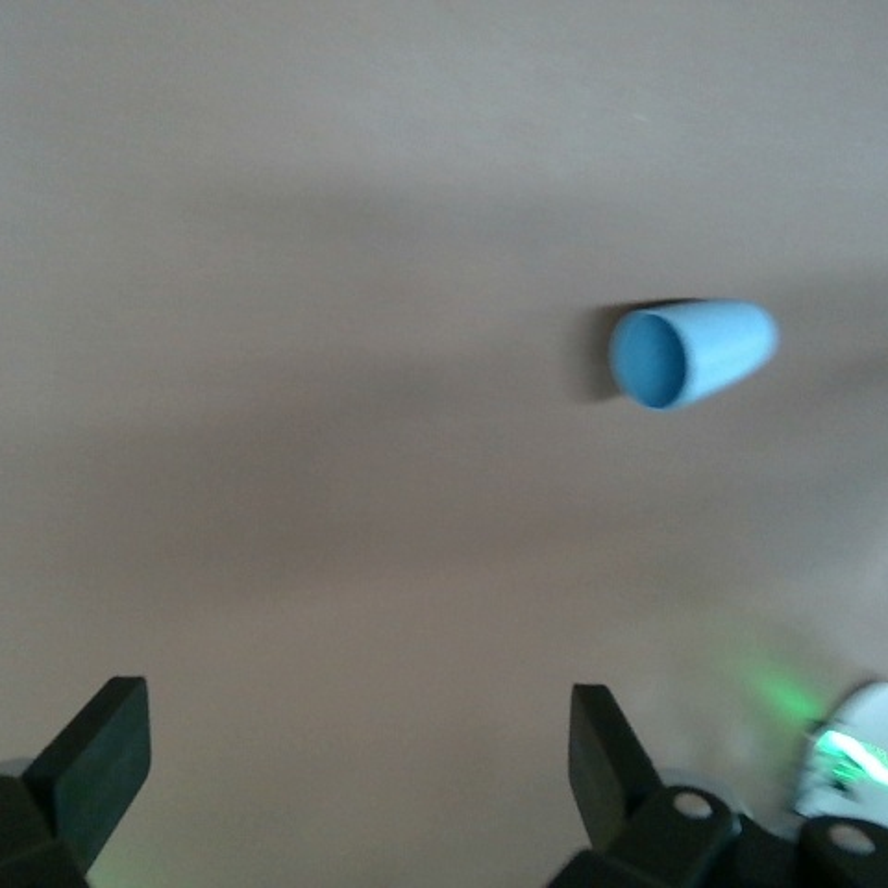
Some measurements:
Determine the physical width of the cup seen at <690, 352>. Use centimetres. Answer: 7.6 cm
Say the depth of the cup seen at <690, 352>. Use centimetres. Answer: 50.6 cm
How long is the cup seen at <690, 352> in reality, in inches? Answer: 5.2 in
